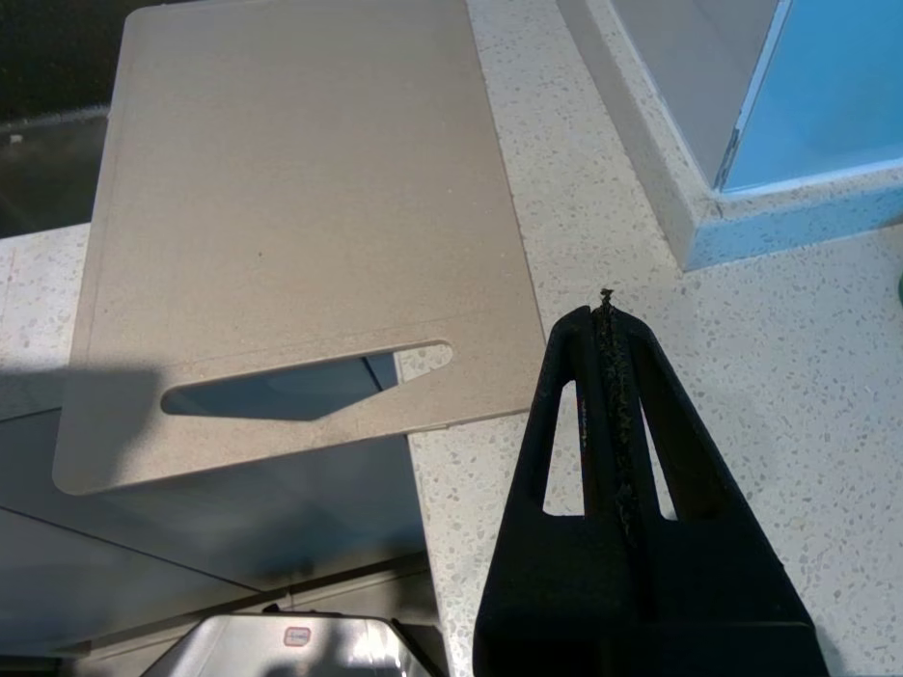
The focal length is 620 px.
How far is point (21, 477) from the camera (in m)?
0.456
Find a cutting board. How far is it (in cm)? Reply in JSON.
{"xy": [304, 239], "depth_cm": 36.8}
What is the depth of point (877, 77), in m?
0.281
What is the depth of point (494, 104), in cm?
42.5
